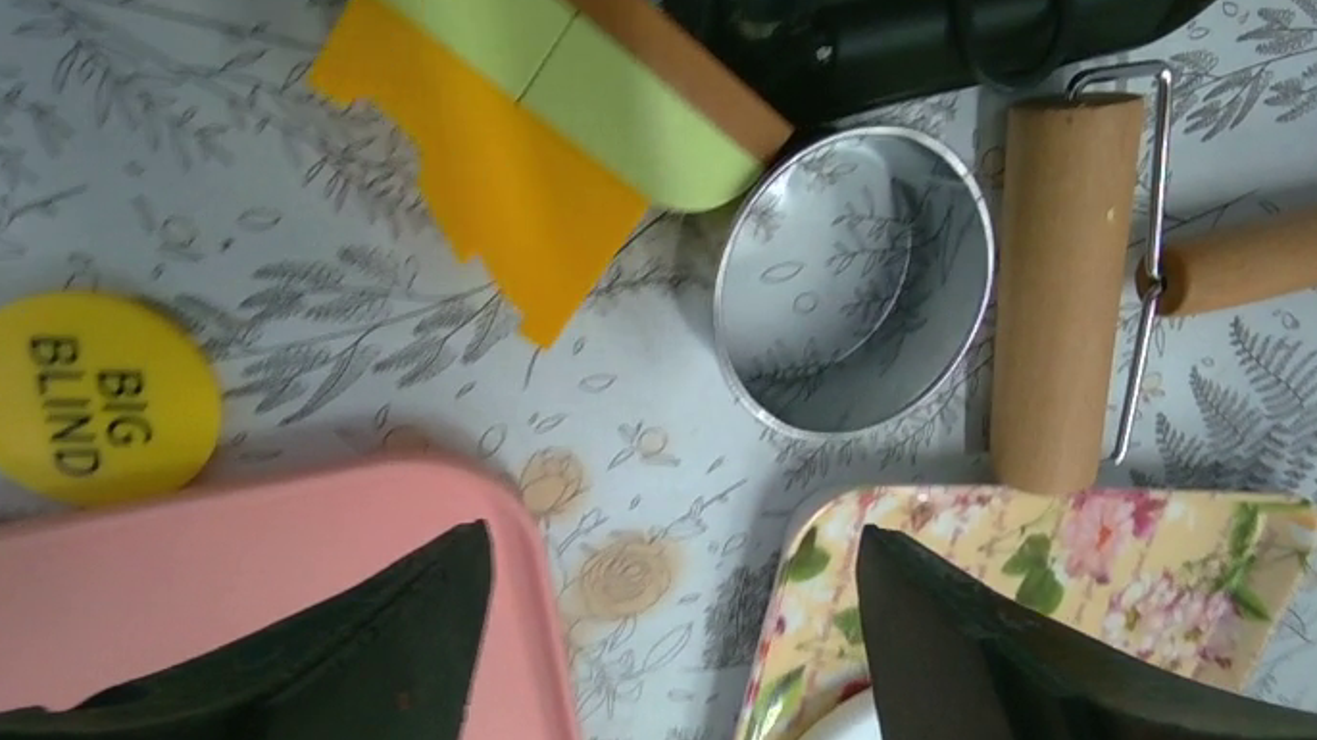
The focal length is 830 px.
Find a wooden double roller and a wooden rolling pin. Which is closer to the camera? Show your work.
Wooden double roller: pixel (1244, 264), depth ≈ 22.3 cm
Wooden rolling pin: pixel (1069, 135), depth ≈ 19.2 cm
Compare the depths: 19.2 < 22.3
Closer: wooden rolling pin
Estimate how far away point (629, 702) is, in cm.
26.1
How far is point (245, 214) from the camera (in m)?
0.17
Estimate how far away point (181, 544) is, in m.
0.19
